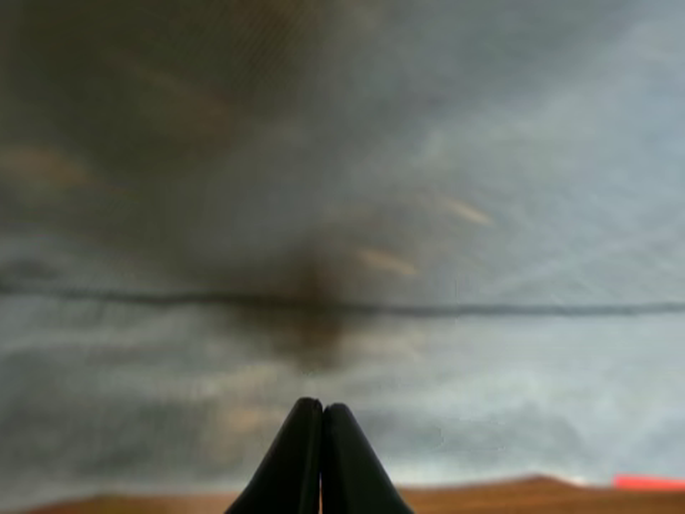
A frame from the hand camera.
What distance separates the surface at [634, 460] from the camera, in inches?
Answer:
Maybe 5.9 in.
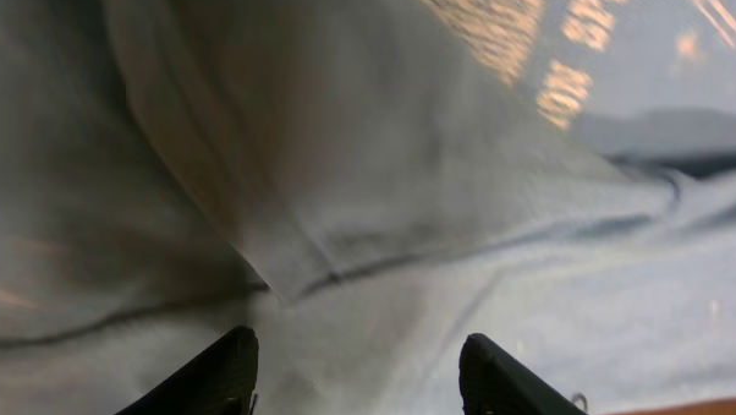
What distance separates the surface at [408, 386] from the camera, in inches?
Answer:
Maybe 5.6 in.
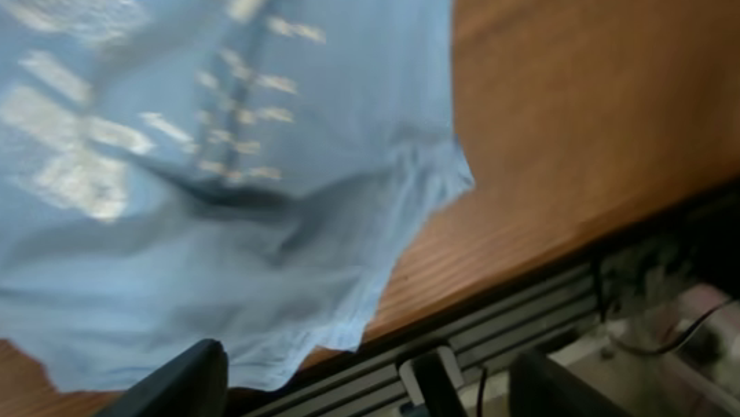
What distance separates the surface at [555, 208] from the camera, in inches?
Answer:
Maybe 13.7 in.
